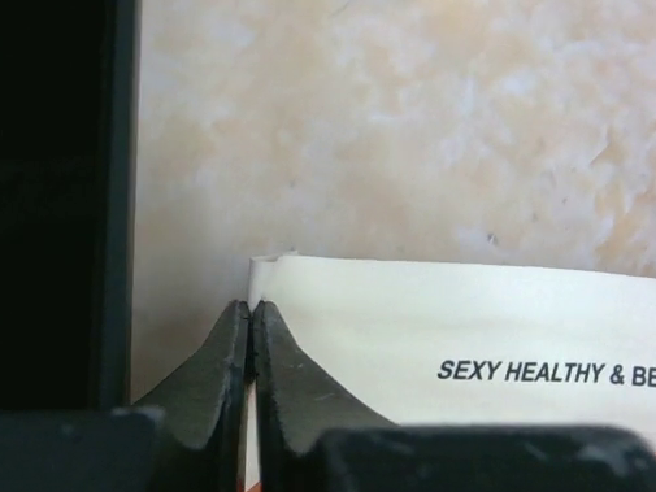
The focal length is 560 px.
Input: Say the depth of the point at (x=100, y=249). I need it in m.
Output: ~0.144 metres.
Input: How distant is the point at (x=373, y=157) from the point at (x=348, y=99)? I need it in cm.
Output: ~3.0 centimetres.
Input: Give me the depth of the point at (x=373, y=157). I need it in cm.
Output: ~25.5 centimetres.
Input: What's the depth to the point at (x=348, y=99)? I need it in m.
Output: ~0.259 metres.
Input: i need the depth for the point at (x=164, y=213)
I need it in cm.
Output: ~21.9 centimetres.
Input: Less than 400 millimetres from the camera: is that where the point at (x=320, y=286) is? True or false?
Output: True.
